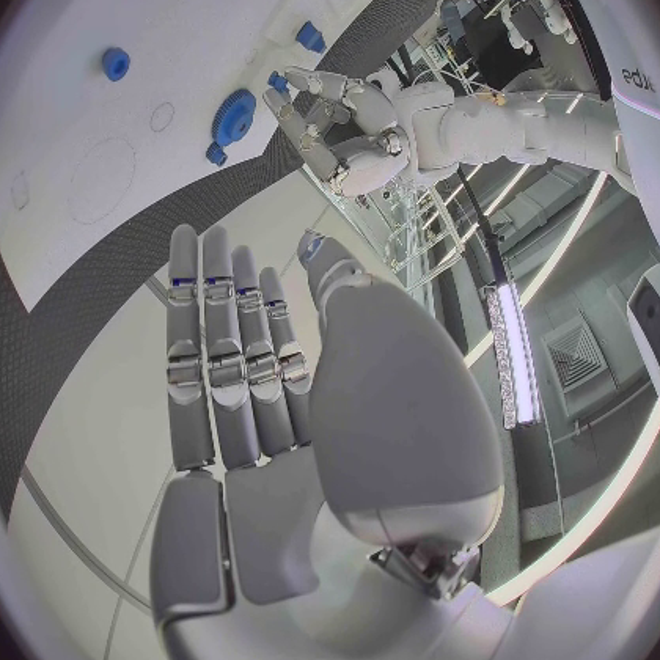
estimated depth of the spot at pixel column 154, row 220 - 20 cm
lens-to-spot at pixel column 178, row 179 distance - 19 cm
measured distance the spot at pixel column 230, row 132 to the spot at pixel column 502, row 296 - 76 cm
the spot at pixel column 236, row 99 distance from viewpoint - 16 cm
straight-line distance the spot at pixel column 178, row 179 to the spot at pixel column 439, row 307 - 258 cm
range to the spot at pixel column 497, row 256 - 56 cm
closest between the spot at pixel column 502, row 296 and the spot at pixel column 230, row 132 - The spot at pixel column 230, row 132
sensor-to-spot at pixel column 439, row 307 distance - 231 cm
